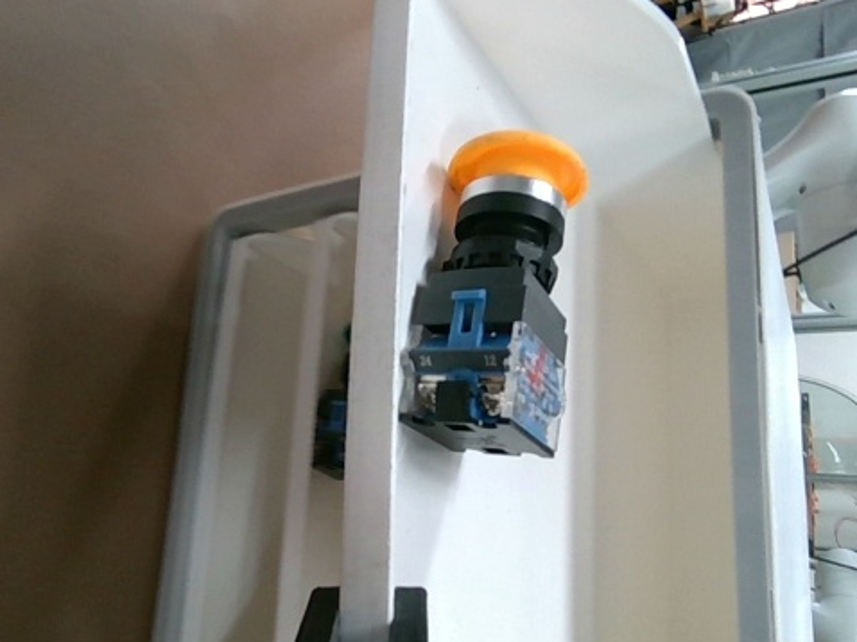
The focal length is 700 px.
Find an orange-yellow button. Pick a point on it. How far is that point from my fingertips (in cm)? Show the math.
Where the fingertips would meet: at (368, 629), depth ≈ 16.4 cm
Orange-yellow button: at (524, 153), depth ≈ 20.6 cm
Forward = object depth - fingertip depth = 20.6 - 16.4 = 4.2 cm
Right of the fingertips ≈ 4.3 cm
Down from the fingertips ≈ -12.5 cm
Distance = √(forward² + right² + down²) = √(4.2² + 4.3² + (-12.5)²) = 13.9 cm
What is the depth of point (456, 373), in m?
0.178
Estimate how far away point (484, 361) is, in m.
0.175
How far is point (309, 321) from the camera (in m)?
0.344
